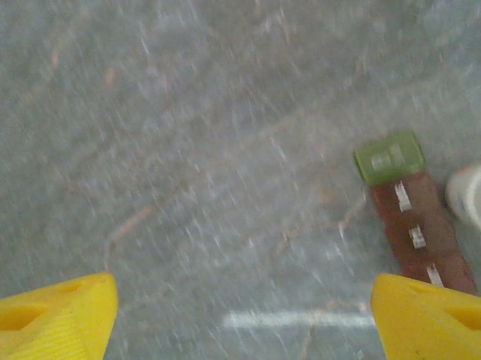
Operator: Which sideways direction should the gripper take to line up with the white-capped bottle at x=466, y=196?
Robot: Right
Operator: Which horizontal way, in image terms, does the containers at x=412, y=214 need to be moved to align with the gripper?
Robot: Left
